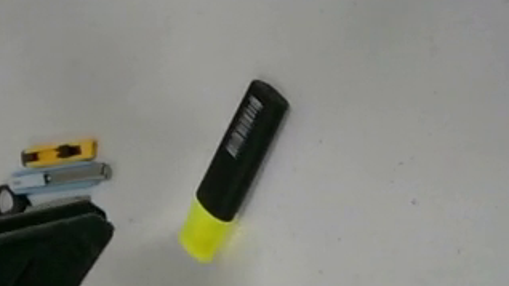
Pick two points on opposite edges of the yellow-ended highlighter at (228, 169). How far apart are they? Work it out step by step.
Actual span ≈ 2.4 cm
Edges: (212, 162), (252, 181)
Span in pixels = √((252 − 212)² + (181 − 162)²) = 44 px
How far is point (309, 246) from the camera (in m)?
0.31
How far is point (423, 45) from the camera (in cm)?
25.3
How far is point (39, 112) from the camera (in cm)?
48.8
